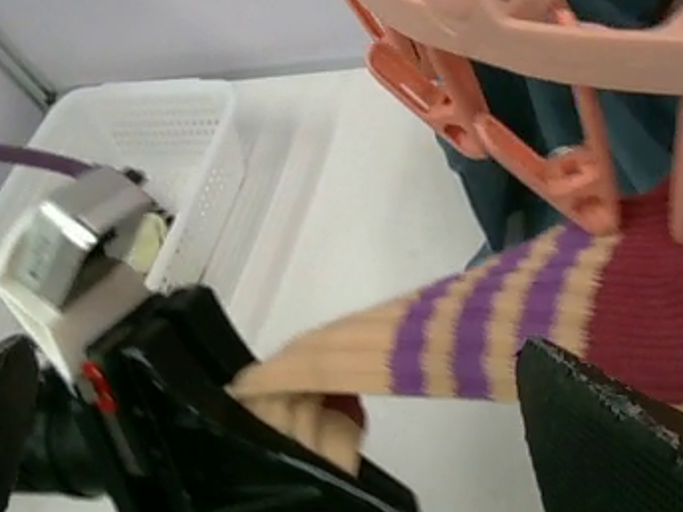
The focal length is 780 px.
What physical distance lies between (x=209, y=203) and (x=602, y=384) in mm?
669

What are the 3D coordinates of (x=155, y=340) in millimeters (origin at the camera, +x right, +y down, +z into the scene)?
(-69, 31, 284)

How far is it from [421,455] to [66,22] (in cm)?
73.4

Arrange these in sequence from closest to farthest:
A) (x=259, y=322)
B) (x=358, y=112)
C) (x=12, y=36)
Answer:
(x=259, y=322), (x=358, y=112), (x=12, y=36)

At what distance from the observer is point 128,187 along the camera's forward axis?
28.8 centimetres

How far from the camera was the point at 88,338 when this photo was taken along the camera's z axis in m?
0.29

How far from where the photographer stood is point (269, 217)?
0.81m

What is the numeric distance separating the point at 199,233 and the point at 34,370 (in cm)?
61.8

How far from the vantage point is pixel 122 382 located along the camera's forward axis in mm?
281

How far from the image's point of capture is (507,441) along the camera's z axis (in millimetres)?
596

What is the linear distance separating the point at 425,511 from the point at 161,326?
14.40 inches

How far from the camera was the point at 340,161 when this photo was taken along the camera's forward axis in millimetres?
820

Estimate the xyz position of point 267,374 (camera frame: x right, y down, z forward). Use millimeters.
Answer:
(-29, 45, 296)

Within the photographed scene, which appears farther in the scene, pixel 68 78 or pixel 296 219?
pixel 68 78

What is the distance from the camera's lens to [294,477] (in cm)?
28.8

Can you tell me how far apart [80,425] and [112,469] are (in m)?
0.02

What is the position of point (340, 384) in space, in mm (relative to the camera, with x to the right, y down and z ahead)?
(-1, 46, 282)

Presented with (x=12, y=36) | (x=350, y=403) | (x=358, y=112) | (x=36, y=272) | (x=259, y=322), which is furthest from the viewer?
(x=12, y=36)

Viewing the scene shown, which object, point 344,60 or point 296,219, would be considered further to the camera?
point 344,60

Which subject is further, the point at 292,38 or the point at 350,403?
the point at 292,38

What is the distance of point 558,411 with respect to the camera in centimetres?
13.0

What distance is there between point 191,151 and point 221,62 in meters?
0.17

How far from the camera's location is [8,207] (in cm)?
86.4
